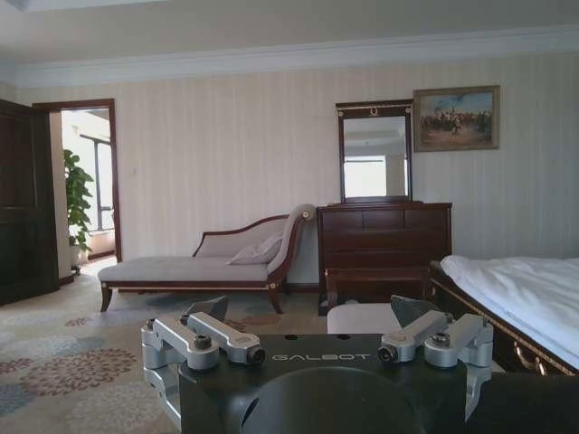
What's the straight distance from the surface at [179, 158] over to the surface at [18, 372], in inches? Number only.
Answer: 90.3
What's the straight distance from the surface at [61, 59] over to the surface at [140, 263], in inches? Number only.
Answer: 90.7
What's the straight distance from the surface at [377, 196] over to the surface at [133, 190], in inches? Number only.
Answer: 99.0
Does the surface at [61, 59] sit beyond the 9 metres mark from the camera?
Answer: no
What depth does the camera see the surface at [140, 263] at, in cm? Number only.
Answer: 321.9
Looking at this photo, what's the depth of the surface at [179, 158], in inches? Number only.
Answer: 145.1
